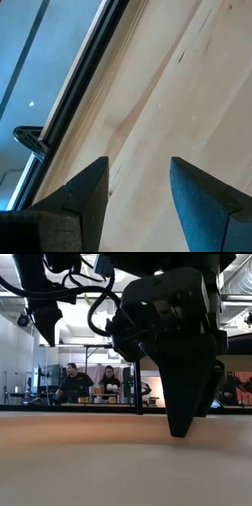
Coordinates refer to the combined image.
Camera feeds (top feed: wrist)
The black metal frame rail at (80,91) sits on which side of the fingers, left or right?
left

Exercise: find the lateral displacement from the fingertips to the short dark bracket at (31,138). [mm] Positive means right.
-150

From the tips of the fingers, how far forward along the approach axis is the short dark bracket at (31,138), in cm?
23

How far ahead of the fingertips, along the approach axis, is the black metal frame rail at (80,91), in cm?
24

